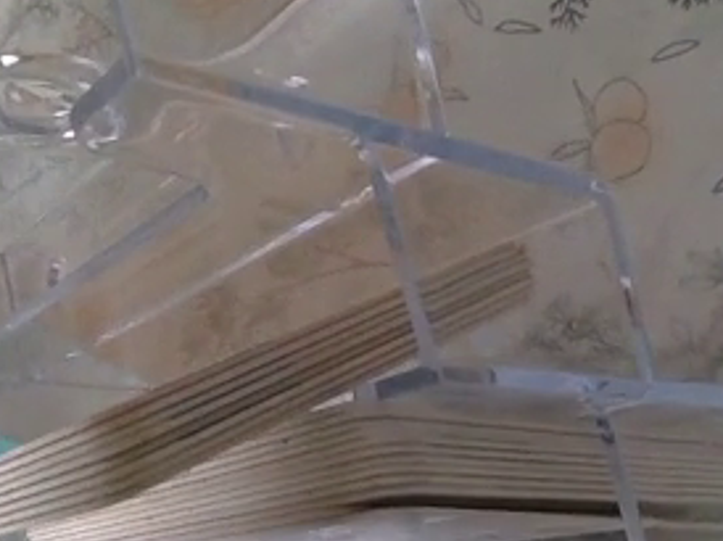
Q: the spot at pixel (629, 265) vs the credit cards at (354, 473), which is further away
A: the spot at pixel (629, 265)
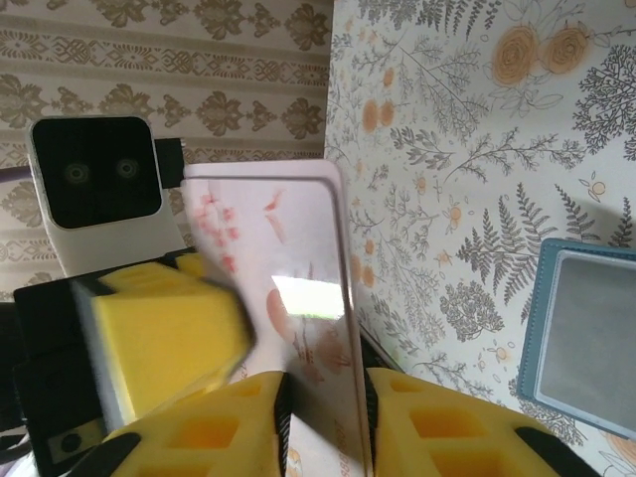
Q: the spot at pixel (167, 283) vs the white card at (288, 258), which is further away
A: the spot at pixel (167, 283)
